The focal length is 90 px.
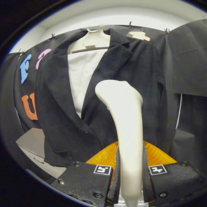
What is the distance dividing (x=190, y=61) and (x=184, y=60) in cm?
7.0

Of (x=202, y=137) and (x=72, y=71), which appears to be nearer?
(x=72, y=71)

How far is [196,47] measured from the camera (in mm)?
235

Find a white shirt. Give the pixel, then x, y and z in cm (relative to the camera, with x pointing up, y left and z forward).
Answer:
[83,74], at (7.7, 5.4, 21.3)

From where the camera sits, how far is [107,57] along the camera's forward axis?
0.190 metres

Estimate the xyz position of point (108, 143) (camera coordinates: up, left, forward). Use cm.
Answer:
(-11.7, -0.6, 21.8)

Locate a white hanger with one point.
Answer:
(92, 40)

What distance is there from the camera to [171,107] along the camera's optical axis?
0.622 m

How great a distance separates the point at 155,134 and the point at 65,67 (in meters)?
0.318

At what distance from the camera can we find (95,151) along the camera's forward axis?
0.218 m

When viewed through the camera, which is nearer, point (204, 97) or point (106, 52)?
point (106, 52)

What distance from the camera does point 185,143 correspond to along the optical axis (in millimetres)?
503

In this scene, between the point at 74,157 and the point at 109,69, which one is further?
the point at 74,157

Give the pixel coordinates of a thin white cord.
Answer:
(179, 111)

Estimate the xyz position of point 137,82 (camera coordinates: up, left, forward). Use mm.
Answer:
(58, -77, 203)

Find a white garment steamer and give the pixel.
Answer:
[124, 115]

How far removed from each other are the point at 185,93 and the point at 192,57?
12.47 inches

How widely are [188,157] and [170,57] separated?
3.627 ft

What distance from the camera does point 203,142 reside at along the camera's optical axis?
0.314 metres

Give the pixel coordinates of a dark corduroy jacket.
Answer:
[130,71]

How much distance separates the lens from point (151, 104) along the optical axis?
0.202 meters

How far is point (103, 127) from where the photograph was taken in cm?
21.5
